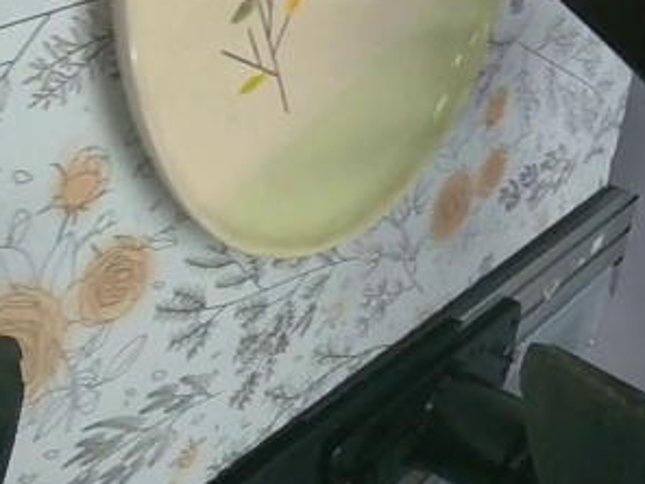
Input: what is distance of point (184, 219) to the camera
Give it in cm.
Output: 28.7 cm
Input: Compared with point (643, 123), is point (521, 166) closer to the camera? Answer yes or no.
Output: Yes
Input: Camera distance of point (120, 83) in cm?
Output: 24.5 cm
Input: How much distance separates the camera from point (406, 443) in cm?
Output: 48.0 cm
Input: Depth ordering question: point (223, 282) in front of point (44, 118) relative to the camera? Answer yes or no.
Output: No
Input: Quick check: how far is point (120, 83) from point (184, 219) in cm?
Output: 5.7 cm
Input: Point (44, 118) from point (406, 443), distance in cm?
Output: 31.6 cm
